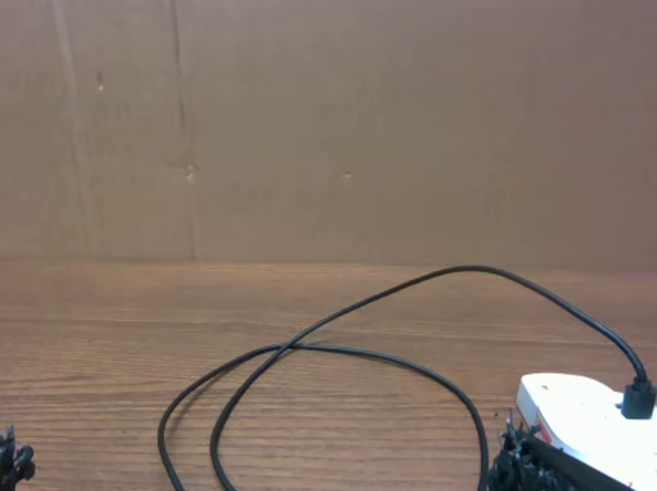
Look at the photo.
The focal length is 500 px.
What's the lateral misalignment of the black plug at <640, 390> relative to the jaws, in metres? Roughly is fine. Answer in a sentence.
In the left-right direction, the black plug at <640, 390> is displaced from the claw by 0.21 metres right.
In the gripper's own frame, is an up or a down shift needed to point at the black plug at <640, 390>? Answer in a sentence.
In the tool frame, pointing straight at the black plug at <640, 390> requires the gripper to move down.
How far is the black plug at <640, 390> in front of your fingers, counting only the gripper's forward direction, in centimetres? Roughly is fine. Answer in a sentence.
Measured along the approach axis, the fingertips are short of the black plug at <640, 390> by 15 centimetres.
